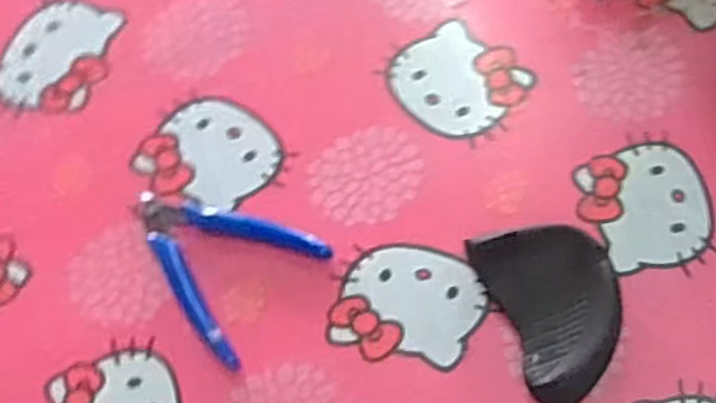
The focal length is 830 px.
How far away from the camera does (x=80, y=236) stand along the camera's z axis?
1.778ft

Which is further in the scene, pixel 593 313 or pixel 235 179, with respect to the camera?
pixel 235 179

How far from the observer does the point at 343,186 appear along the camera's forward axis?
51.8cm

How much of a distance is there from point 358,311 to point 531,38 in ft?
0.665

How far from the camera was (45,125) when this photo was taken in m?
0.589

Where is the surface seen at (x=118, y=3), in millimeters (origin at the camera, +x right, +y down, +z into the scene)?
(-147, -125, 614)

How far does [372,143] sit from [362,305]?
104mm

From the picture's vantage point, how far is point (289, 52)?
56.9cm

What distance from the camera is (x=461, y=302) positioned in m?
0.465

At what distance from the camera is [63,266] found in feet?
1.762

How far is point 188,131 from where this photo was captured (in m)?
0.560

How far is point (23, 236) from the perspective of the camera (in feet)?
1.814

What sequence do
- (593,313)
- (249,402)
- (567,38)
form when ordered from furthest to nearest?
1. (567,38)
2. (249,402)
3. (593,313)

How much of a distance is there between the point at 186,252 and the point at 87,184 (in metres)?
0.084

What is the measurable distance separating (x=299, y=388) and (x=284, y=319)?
1.60 inches

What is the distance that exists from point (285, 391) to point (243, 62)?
218 mm

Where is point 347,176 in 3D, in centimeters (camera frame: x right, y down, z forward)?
(-0.4, -1.4, 52.0)

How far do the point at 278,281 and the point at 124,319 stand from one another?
3.54 inches

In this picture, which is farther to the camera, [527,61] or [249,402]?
[527,61]

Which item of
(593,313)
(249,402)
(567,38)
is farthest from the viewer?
(567,38)

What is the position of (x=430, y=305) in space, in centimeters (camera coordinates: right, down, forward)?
(4.1, 5.8, 47.0)

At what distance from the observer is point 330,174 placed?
20.64 inches

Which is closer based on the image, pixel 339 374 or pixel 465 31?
pixel 339 374
